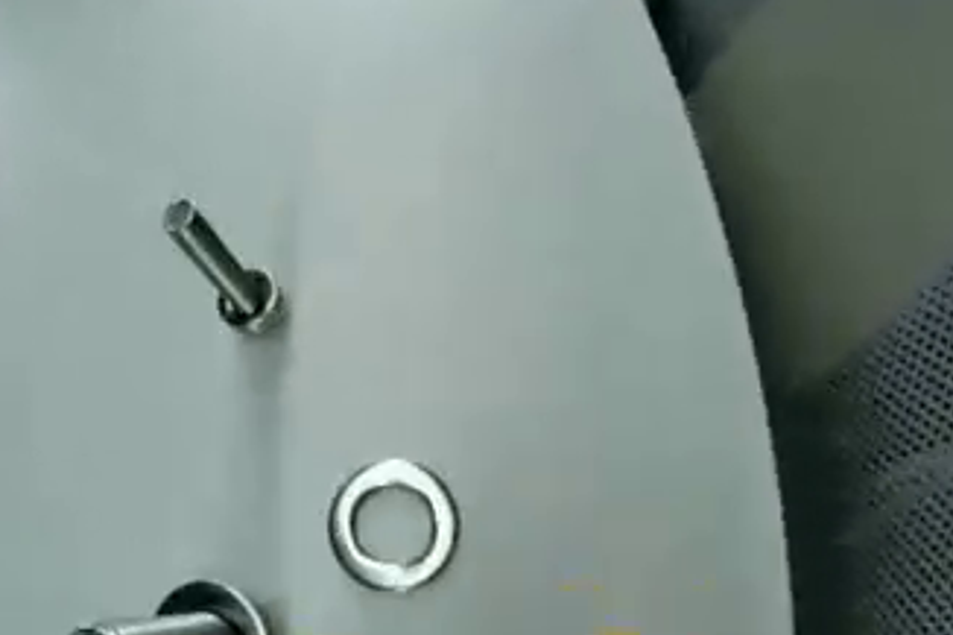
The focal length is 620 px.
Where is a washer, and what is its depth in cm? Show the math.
Position in the image: (410, 475)
Opposite edges: (349, 481), (440, 572)
Apparent span = √((440 - 349)² + (572 - 481)²) = 129 px
True span ≈ 3.6 cm
Distance = focal length · true span / apparent span = 620 · 3.6 / 129 = 17.3 cm
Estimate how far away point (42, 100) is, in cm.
24.7
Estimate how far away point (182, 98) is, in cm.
23.3
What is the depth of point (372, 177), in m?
0.208
